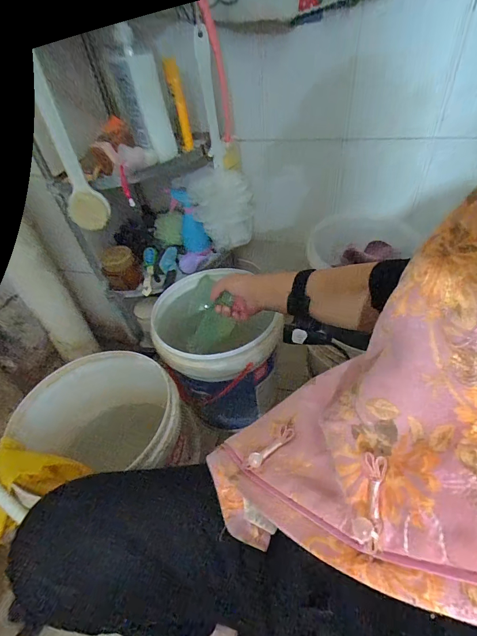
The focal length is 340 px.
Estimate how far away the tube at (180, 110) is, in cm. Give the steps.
Endpoints: (167, 57), (190, 151)
Physical span ~ 22.0 cm
Span in the image = sqrt((190 - 167)**2 + (151 - 57)**2) = 97 px
Depth = focal length * physical span / span in the image = 340 * 22.0 / 97 = 77.1 cm
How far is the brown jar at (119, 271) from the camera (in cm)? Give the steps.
Endpoints: (121, 245), (121, 291)
Physical span ~ 12.5 cm
Span in the image = 291 - 245 = 46 px
Depth = focal length * physical span / span in the image = 340 * 12.5 / 46 = 92.4 cm
